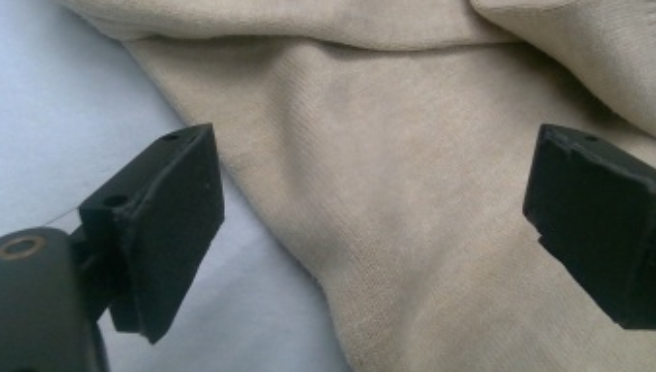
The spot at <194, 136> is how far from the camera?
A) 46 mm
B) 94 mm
B) 94 mm
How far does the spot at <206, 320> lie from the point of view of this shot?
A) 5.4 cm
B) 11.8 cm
B) 11.8 cm
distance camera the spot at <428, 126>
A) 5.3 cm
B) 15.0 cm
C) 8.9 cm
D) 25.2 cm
B) 15.0 cm
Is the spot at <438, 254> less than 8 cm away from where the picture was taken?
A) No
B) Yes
A) No
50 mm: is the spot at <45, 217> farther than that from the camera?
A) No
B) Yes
B) Yes
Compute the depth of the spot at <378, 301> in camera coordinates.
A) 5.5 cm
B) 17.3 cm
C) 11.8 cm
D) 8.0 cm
C) 11.8 cm
